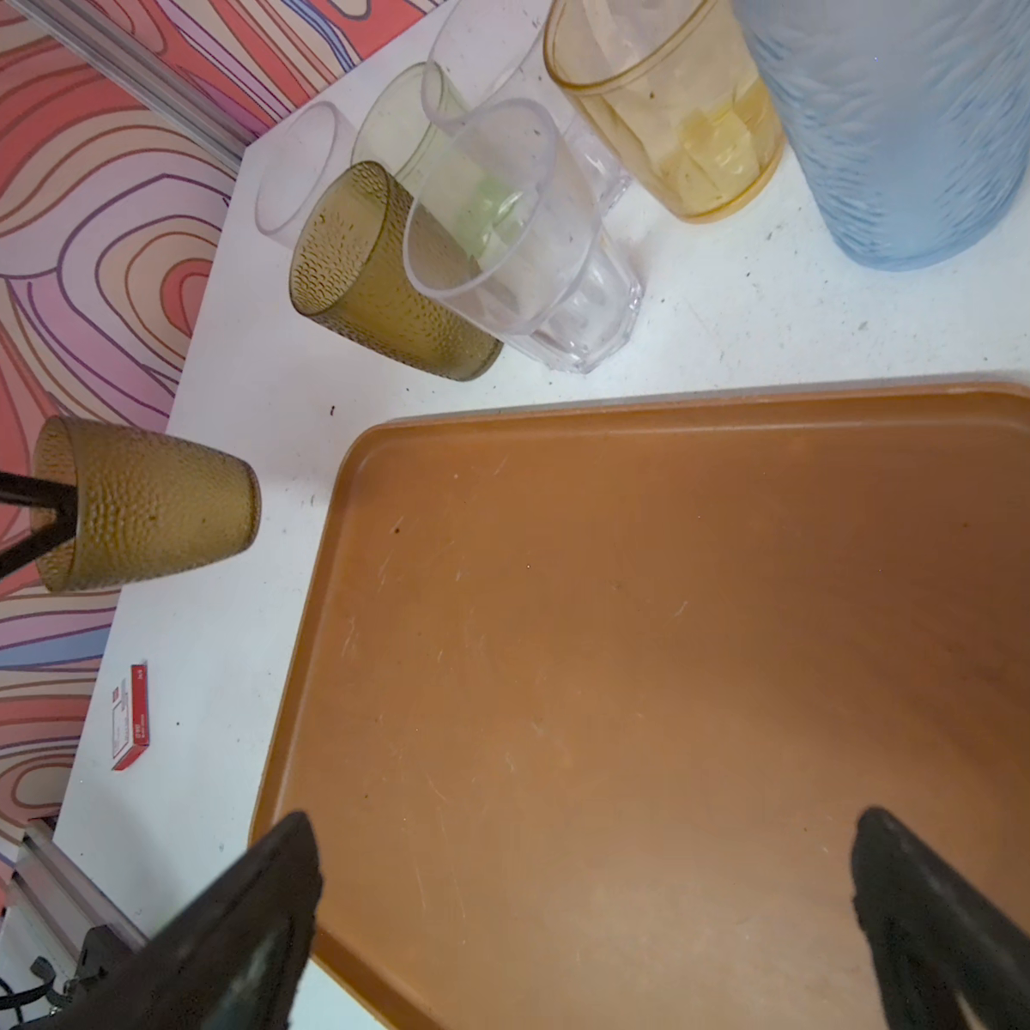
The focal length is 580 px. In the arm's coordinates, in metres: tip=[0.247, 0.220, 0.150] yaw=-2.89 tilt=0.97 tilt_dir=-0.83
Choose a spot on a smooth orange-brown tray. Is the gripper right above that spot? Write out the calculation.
Smooth orange-brown tray: at (669, 631)
Where the gripper would land: (789, 786)
Offset right in the image ≈ -0.040 m
Offset up in the image ≈ 0.053 m
Image right, in the arm's axes = (cos(yaw), sin(yaw)) = (cos(-2.89), sin(-2.89)) = (-0.969, -0.249)
Image up, in the arm's axes = (-sin(yaw), cos(yaw)) = (0.249, -0.969)
Move = offset right × image right + offset up × image up = -0.040 × (-0.969, -0.249) + 0.053 × (0.249, -0.969) = (0.052, -0.041) m
Goal = tip + move = (0.247, 0.220) + (0.052, -0.041) = (0.299, 0.179) m
Length of the move = √(0.052² + (-0.041)²) = 0.066 m
Lined up (within 0.02 m)? 0.066 ≥ 0.02, so no
